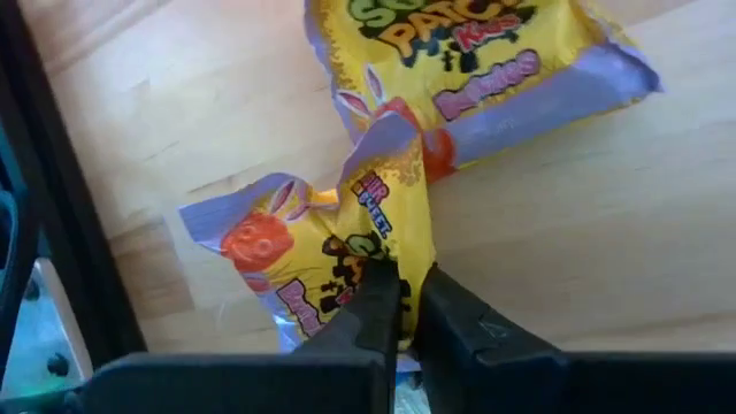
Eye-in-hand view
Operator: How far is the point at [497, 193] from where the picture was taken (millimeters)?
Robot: 107 mm.
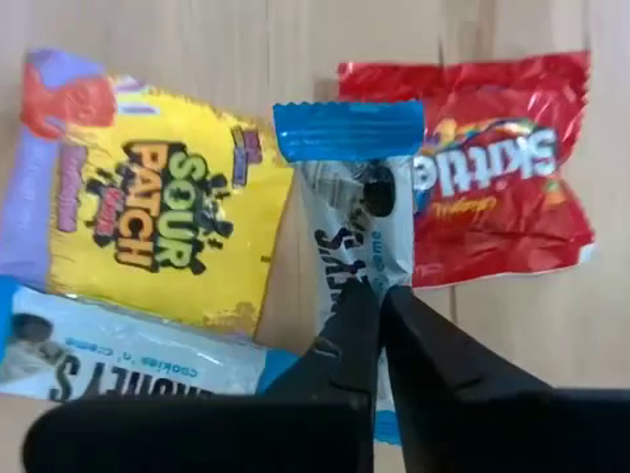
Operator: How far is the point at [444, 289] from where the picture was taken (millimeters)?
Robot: 138 mm.
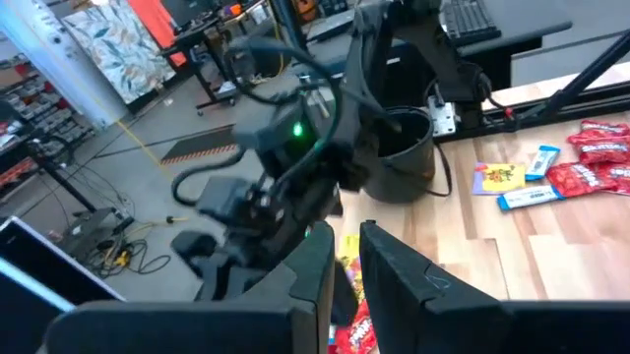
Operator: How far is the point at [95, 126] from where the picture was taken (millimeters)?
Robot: 5305 mm.
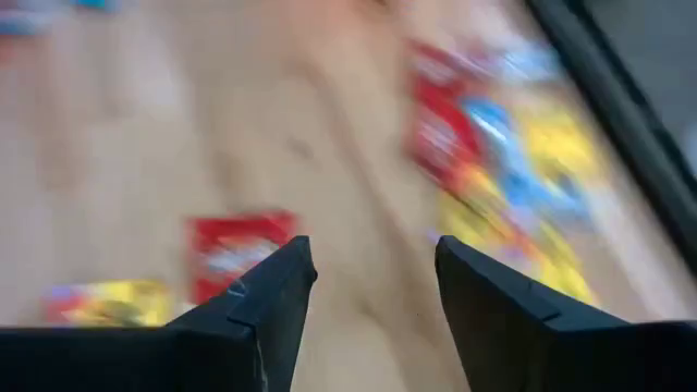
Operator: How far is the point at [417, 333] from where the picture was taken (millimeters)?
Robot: 275 mm.
